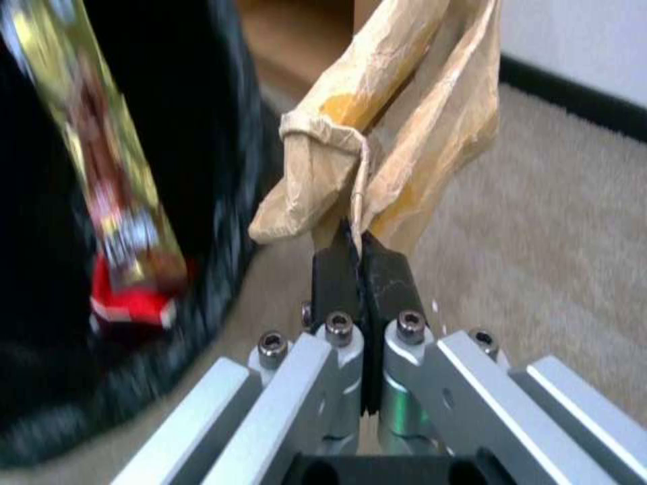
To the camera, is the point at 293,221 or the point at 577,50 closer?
the point at 293,221

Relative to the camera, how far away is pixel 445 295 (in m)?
0.49

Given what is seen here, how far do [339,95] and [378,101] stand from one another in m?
0.02

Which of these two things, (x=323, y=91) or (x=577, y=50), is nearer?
(x=323, y=91)

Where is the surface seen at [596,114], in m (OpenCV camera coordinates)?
(0.536, -0.193, 0.641)

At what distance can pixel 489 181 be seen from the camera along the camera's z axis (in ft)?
1.96

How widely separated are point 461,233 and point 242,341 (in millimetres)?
370

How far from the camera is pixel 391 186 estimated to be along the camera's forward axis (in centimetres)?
14.5

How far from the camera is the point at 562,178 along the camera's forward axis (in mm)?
591

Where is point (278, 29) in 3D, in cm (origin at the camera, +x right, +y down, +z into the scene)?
(-10.7, -37.8, 76.4)

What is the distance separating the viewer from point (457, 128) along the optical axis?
158 mm

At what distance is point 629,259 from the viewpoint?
504 millimetres

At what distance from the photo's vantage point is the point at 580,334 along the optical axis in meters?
0.45

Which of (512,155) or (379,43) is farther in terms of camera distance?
(512,155)

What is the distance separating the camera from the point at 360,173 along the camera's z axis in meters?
0.14

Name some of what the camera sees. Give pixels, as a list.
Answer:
- red wrapper (129, 303)
- crumpled tan paper bag (384, 121)

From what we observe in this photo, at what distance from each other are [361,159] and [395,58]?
0.04 meters

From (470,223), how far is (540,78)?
32.6 centimetres
